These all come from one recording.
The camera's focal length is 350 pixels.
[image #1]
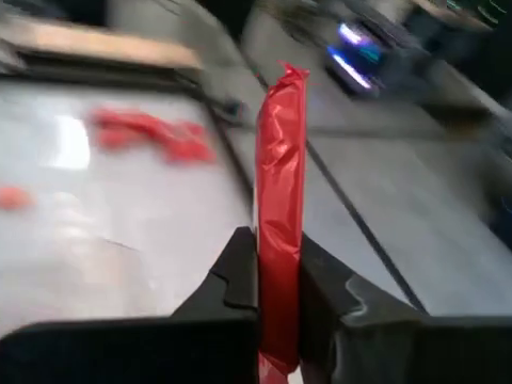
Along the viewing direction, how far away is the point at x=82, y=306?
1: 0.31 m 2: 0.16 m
1
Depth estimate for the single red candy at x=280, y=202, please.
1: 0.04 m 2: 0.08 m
2
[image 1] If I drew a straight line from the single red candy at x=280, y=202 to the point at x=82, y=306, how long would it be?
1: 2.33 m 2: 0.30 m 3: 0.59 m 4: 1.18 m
2
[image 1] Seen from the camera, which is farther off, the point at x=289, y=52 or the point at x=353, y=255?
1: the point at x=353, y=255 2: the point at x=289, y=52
2
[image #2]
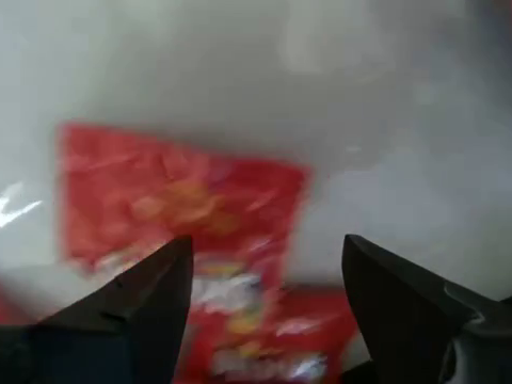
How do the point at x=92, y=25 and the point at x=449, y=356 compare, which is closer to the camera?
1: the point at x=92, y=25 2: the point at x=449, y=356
2
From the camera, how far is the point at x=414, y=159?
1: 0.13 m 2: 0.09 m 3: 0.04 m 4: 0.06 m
1
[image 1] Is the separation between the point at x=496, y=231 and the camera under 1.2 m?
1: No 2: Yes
1
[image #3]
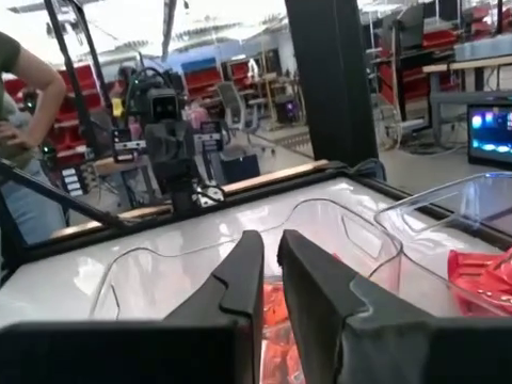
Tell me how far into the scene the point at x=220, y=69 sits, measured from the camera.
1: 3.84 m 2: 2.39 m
1
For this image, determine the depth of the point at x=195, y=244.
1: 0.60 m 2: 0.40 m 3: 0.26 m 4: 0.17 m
1
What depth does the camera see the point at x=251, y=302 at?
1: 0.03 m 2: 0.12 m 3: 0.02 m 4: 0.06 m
4
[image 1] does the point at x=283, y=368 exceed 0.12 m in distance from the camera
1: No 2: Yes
1
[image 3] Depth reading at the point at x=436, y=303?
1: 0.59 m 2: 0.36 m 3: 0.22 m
2
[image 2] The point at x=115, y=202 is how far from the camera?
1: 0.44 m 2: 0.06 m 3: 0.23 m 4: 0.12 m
4
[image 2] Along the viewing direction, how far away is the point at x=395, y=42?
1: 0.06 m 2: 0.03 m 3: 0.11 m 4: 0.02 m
3
